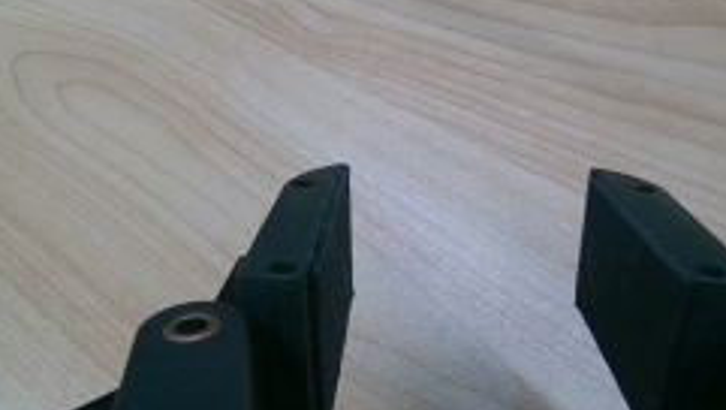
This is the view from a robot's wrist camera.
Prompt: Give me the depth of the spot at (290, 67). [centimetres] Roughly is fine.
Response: 18 cm.

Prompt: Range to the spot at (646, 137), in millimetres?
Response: 155 mm.

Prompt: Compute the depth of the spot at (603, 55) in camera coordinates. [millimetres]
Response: 173 mm.

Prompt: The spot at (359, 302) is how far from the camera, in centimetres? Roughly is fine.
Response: 14 cm.

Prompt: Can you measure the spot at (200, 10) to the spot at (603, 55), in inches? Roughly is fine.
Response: 5 in.

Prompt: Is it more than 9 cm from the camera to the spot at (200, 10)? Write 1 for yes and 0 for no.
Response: 1

